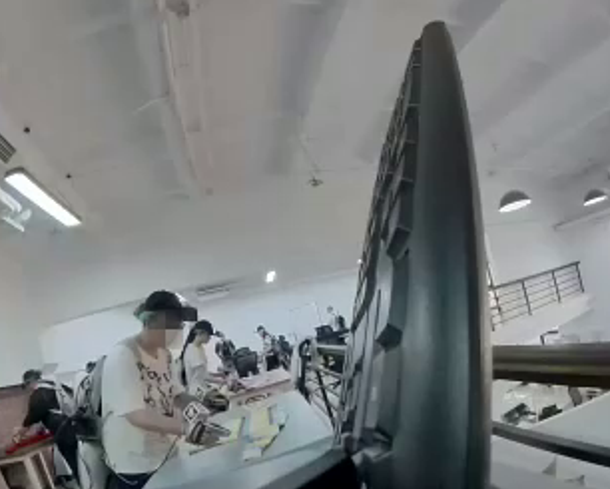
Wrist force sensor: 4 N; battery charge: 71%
what is distance of the spot at pixel column 298, row 182 to the camera
Report lengths in feet. Answer: 15.5 ft.
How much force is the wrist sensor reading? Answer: The wrist force sensor reads 4 N.
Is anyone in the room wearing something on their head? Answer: Yes, the person at the nearest table has dark headgear on.
Which is closest to the camera between the spot at pixel column 591, row 456 and the keyboard at column 421, row 334? Answer: The keyboard at column 421, row 334.
Along the viewing direction, how far away is the spot at pixel column 471, row 96? Report lengths in feet. Answer: 10.9 ft.
Ranking the spot at pixel column 206, row 208 and the spot at pixel column 377, row 94 by distance from the camera, which comes out farther? Answer: The spot at pixel column 206, row 208.
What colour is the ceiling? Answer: White or pale grey
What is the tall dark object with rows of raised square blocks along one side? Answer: It looks like a keyboard
